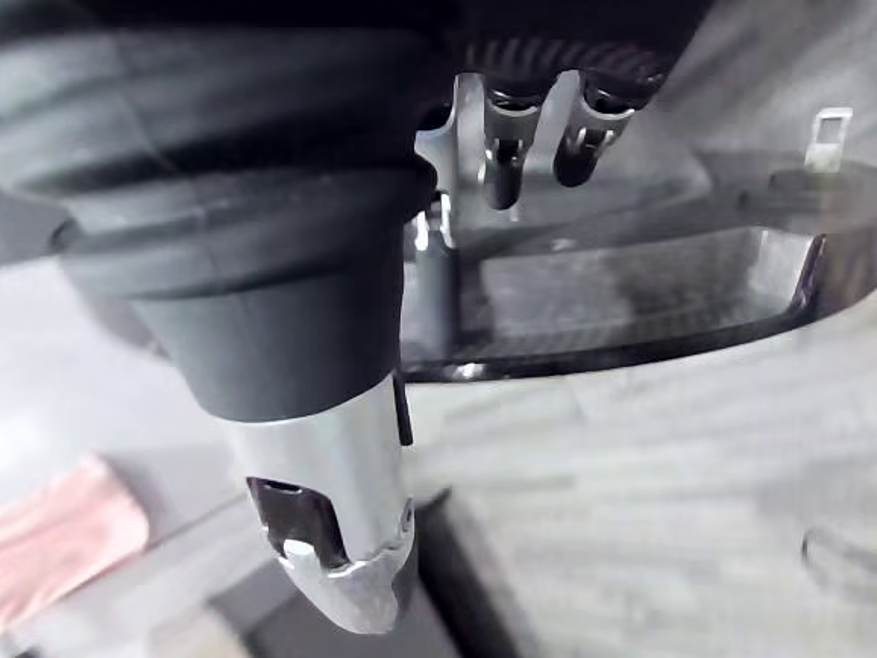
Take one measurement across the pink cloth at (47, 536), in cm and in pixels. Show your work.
Physical size ≈ 22.7 cm
Edge pixels: (26, 498), (75, 587)
Size in pixels = √((75 − 26)² + (587 − 498)²) = 102 px
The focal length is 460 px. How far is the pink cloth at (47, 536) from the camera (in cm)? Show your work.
Depth = focal length × physical size / size in pixels = 460 × 22.7 / 102 = 102.4 cm
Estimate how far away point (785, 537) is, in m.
0.616
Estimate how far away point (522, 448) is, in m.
0.920
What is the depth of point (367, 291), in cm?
6.9
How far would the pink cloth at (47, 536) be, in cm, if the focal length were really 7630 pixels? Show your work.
Depth = focal length × physical size / size in pixels = 7630 × 22.7 / 102 = 1698.0 cm
